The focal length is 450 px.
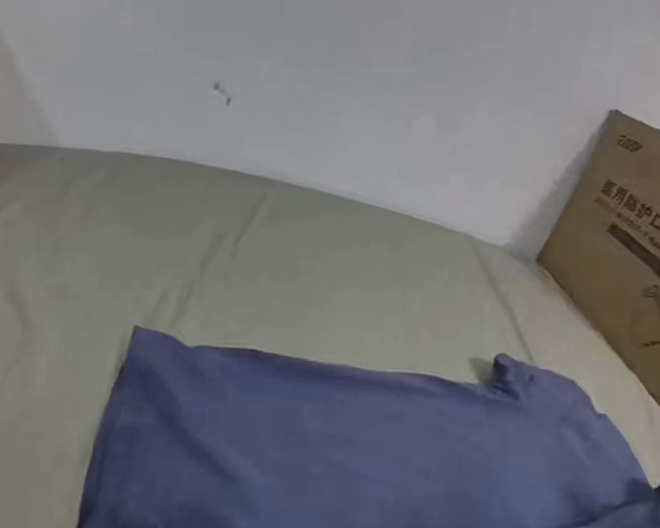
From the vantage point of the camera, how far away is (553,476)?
42.2cm

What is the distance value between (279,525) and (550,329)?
27.62 inches

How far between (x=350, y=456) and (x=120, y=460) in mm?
192

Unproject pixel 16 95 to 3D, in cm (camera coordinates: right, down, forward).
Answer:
(-67.1, -42.1, 82.4)

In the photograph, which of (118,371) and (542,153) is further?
(542,153)

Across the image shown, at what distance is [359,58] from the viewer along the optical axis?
93.9cm

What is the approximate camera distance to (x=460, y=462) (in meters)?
0.398

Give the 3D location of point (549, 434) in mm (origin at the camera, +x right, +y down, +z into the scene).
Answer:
(276, 196, 488)

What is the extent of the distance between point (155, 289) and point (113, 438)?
22.4 centimetres

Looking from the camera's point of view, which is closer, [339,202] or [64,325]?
[64,325]

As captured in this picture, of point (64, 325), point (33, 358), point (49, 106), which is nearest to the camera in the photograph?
point (33, 358)

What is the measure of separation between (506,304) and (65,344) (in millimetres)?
725

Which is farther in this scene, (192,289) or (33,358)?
(192,289)

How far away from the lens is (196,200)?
0.775 metres

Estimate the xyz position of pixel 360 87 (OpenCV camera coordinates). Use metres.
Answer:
(0.068, -0.394, 0.972)

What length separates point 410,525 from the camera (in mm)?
313

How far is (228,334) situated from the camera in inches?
18.25

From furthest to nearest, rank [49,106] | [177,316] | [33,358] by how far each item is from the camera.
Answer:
[49,106] → [177,316] → [33,358]

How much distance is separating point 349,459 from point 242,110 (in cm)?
80.7

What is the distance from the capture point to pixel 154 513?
0.256 metres

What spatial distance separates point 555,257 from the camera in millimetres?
1177

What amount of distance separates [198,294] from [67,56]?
0.708m

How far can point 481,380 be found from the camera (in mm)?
545
